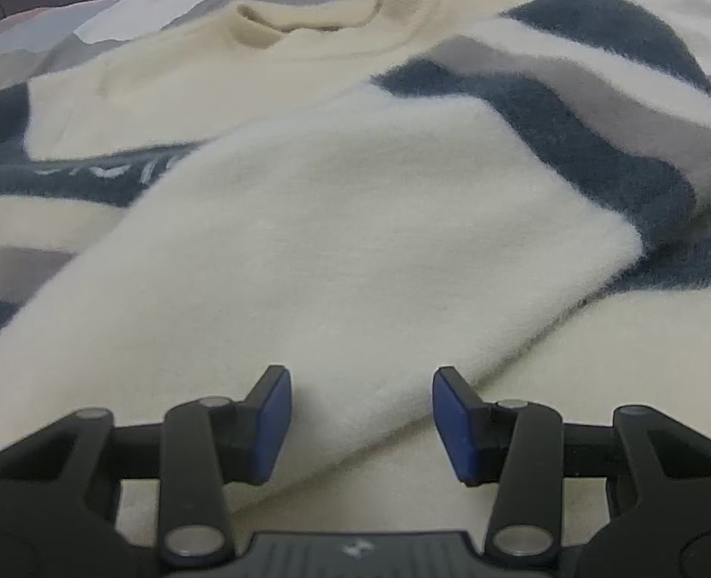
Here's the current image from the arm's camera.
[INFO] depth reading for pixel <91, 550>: 0.053m
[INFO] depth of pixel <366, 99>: 0.253m
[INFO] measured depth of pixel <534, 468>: 0.075m
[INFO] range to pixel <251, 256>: 0.195m
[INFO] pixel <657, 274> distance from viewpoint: 0.196m
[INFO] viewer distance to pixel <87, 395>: 0.165m
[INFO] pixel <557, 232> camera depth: 0.203m
